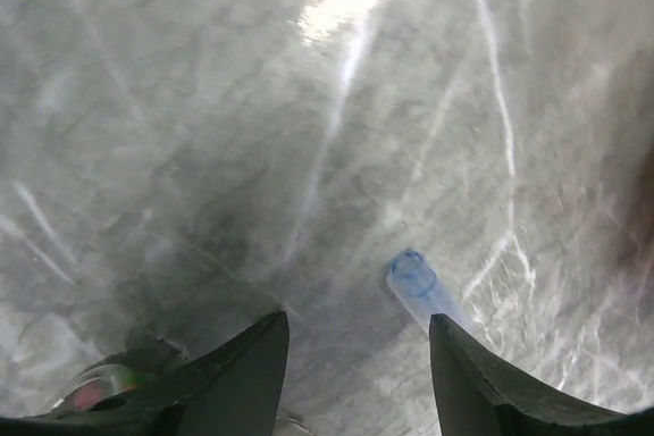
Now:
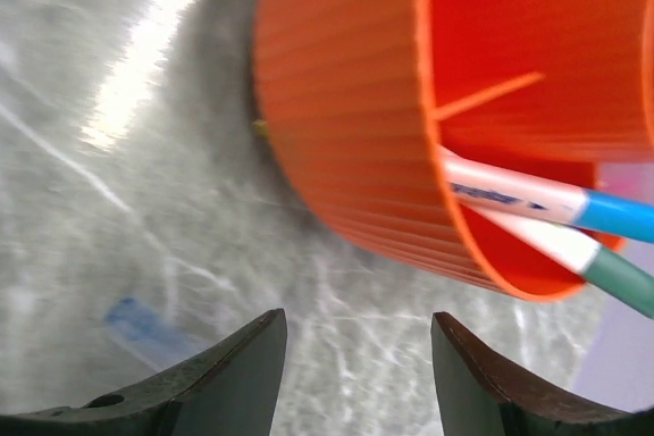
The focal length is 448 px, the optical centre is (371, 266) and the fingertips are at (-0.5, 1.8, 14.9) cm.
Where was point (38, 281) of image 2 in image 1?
[410, 205]
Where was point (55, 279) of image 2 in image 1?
[422, 209]
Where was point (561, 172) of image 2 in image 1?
out of view
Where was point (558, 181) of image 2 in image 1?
out of view
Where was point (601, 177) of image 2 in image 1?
out of view
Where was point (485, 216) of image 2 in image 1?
out of view
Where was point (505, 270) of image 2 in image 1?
out of view
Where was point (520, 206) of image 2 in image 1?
out of view
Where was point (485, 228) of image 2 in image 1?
out of view
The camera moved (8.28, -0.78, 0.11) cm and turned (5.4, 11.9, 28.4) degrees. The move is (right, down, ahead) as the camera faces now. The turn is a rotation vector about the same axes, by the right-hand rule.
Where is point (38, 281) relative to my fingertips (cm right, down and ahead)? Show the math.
In image 1: (410, 205)
Lens distortion: small
Corrected for the turn = (410, 205) rotated by (-5.4, -11.9, -28.4) degrees = (297, 257)
Shift in x = 297 - 38 = 259 px
Pixels from centre = 297 - 371 = -74 px
Depth = (focal length * move right - pixels from centre * move ahead) / shift = (448 * 8.28 - (-74) * 0.11) / 259 = (3709.44 - (-8.14)) / 259 = 3717.58 / 259 = 14.4 cm
Right of the camera: about -10.9 cm
Down from the camera: about 0.5 cm
Offset = (right, down, depth) - fingertips = (-10.9, 0.5, 14.4) - (-0.5, 1.8, 14.9) = (-10.4, -1.3, -0.5) cm
Would the fingertips close on that exact spot? no
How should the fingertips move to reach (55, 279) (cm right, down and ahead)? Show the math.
In image 1: (422, 209)
Lens distortion: small
Corrected for the turn = (422, 209) rotated by (-5.4, -11.9, -28.4) degrees = (309, 255)
Shift in x = 309 - 55 = 254 px
Pixels from centre = 309 - 371 = -62 px
Depth = (focal length * move right - pixels from centre * move ahead) / shift = (448 * 8.28 - (-62) * 0.11) / 254 = (3709.44 - (-6.82)) / 254 = 3716.26 / 254 = 14.6 cm
Right of the camera: about -10.5 cm
Down from the camera: about 0.4 cm
Offset = (right, down, depth) - fingertips = (-10.5, 0.4, 14.6) - (-0.5, 1.8, 14.9) = (-10.0, -1.4, -0.3) cm
Would the fingertips close on that exact spot? no
